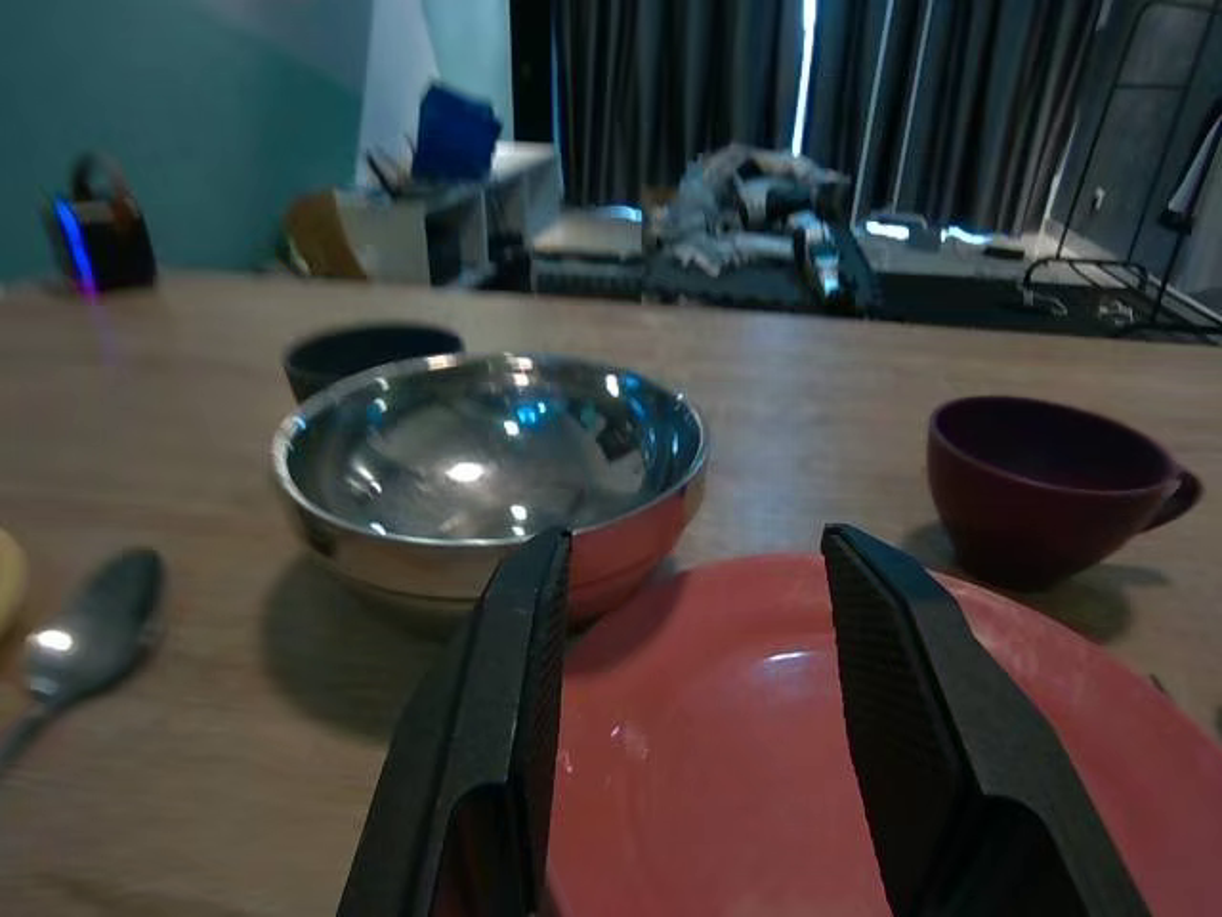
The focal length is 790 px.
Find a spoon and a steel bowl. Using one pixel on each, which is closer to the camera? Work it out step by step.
Spoon: at (86, 648), depth ≈ 27.7 cm
Steel bowl: at (422, 467), depth ≈ 32.3 cm
Depths: 27.7 < 32.3
Answer: spoon
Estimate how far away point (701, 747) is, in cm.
23.2
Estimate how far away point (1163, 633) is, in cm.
30.2
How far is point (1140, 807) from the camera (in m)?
0.214
